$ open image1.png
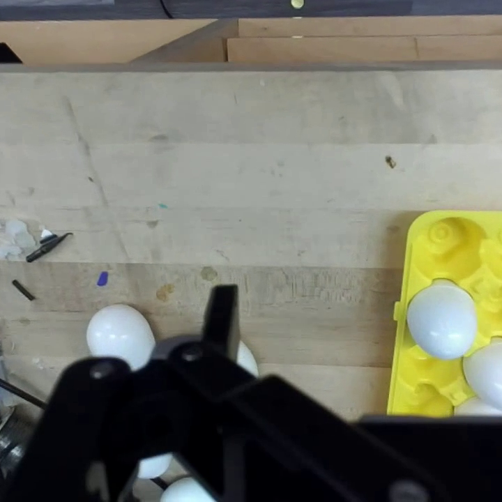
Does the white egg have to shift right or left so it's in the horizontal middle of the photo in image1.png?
left
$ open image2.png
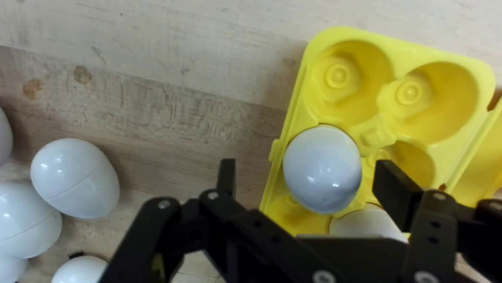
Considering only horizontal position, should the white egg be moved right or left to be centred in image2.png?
right
